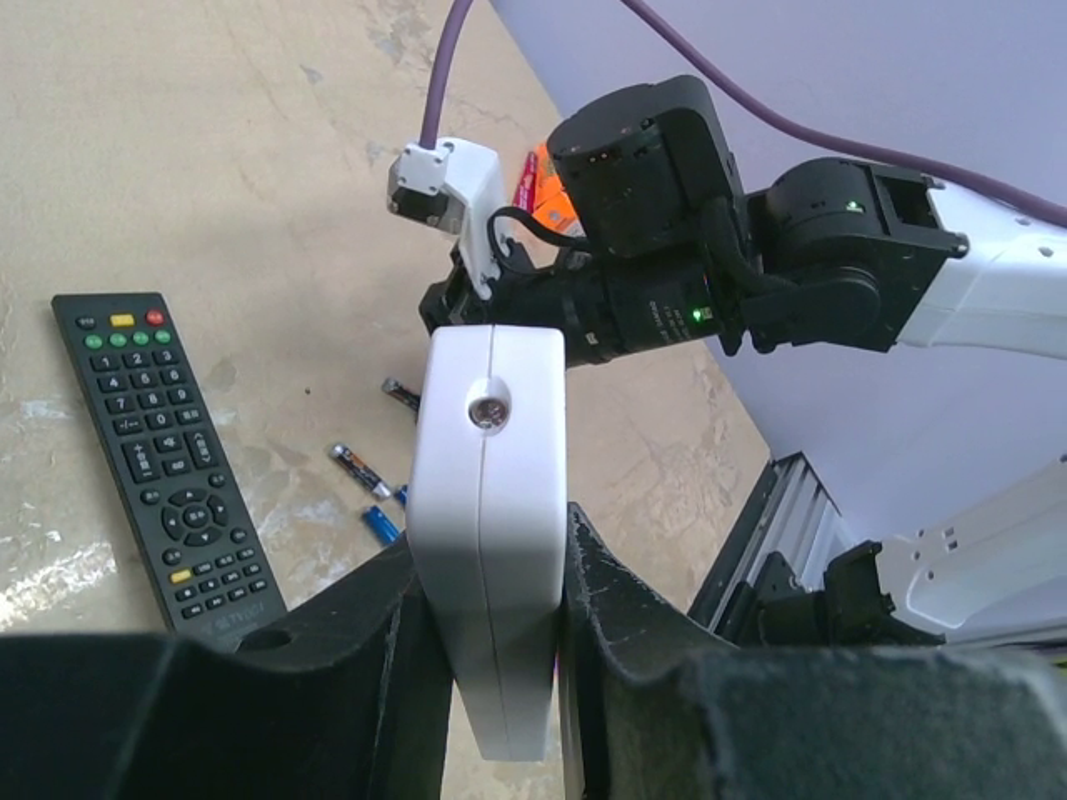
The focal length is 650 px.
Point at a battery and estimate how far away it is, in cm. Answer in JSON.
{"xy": [354, 465], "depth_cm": 37.1}
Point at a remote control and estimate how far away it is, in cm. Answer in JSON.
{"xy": [202, 550], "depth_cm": 28.4}
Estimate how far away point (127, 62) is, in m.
0.38
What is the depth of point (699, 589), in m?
0.57
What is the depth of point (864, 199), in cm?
27.6
